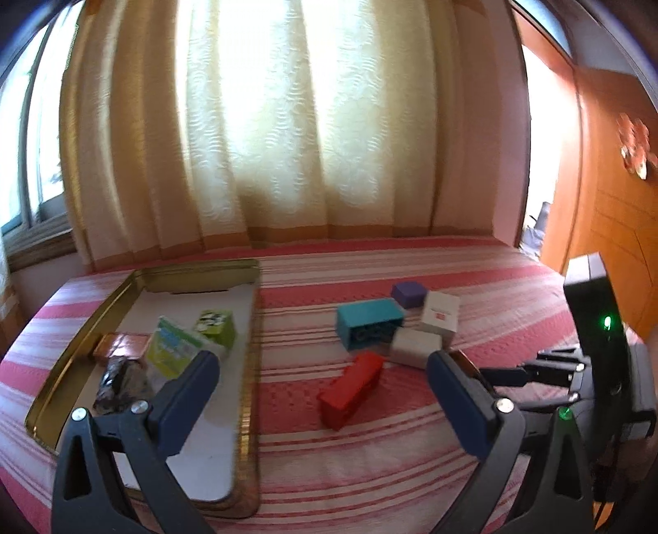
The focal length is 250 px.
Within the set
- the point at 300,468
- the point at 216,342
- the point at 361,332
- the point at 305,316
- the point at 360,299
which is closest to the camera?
the point at 300,468

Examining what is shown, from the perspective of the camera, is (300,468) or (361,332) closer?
(300,468)

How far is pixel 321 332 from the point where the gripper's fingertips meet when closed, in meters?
0.142

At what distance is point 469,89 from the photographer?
38.4 cm

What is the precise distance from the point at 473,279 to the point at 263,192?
0.418m

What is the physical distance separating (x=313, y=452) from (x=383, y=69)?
575mm

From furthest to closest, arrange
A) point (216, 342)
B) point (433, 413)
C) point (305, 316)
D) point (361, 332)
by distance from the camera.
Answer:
1. point (305, 316)
2. point (361, 332)
3. point (216, 342)
4. point (433, 413)

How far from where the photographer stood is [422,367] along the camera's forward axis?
0.214m

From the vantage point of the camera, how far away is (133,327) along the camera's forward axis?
9.44 inches

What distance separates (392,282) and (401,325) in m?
0.133

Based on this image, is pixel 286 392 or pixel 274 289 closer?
pixel 286 392

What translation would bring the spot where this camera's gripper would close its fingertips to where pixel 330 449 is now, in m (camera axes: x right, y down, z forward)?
(0.006, 0.085, 0.019)

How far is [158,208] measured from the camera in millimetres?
386

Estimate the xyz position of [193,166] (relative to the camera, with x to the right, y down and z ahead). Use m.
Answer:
(-0.223, -0.200, 0.364)

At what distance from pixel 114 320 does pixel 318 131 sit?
1.436 ft

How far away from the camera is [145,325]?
0.817 feet

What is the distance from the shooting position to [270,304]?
317 millimetres

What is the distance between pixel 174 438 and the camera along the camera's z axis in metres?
0.062

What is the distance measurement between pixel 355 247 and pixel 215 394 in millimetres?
388

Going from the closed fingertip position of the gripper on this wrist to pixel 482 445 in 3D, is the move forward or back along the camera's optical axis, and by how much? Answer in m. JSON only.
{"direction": "back", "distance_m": 0.077}

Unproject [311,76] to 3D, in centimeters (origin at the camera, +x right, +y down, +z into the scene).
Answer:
(-1.8, -36.6, 34.0)

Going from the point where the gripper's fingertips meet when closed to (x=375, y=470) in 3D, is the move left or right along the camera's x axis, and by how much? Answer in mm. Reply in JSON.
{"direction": "right", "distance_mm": 37}

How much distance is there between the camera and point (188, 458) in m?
0.125

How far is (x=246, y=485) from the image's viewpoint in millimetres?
95

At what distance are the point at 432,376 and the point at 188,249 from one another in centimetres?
48.1

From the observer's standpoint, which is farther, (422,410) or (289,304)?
(289,304)

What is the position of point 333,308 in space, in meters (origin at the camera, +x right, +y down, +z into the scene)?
(0.015, 0.034, 0.312)
